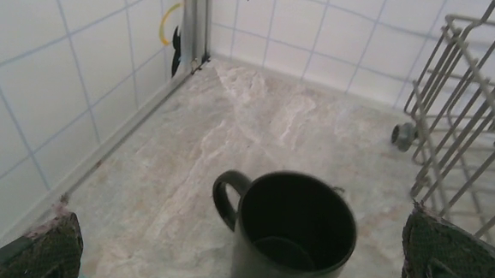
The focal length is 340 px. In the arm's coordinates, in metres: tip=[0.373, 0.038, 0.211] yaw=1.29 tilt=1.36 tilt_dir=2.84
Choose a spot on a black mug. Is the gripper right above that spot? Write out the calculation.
Black mug: at (289, 246)
Going straight down, the gripper lands: below the picture
Offset right in the picture ≈ 0.062 m
Offset up in the picture ≈ 0.105 m
Picture right, in the arm's axes = (cos(yaw), sin(yaw)) = (cos(1.29), sin(1.29)) = (0.277, 0.961)
Picture up, in the arm's axes = (-sin(yaw), cos(yaw)) = (-0.961, 0.277)
Move = offset right × picture right + offset up × picture up = 0.062 × (0.277, 0.961) + 0.105 × (-0.961, 0.277) = (-0.084, 0.089) m
New position = tip + move = (0.373, 0.038) + (-0.084, 0.089) = (0.289, 0.127) m
Length of the move = √((-0.084)² + 0.089²) = 0.122 m
Lined up (within 0.02 m)? 0.122 ≥ 0.02, so no
